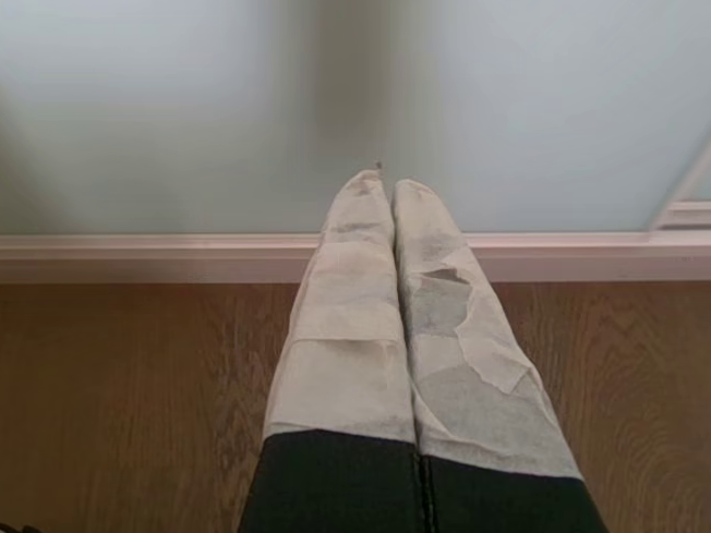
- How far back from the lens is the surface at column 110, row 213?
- About 775 mm.
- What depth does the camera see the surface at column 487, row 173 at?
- About 733 mm.
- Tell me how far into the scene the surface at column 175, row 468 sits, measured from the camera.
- About 776 mm.
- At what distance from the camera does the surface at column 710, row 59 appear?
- About 603 mm.
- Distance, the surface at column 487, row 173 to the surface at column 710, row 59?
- About 225 mm.
